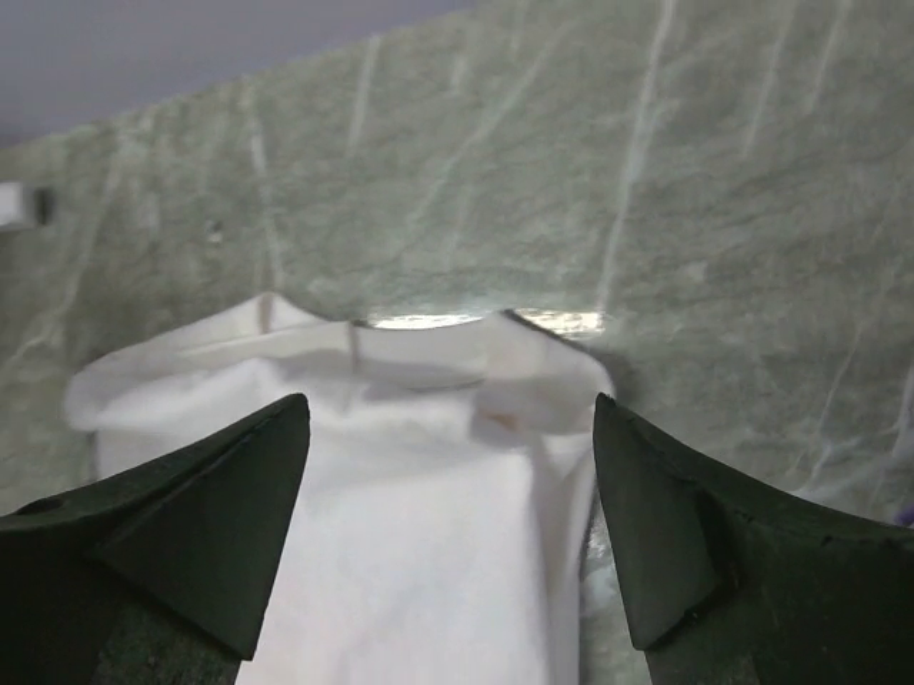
the cloth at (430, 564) separation from fingertips	13.8 cm
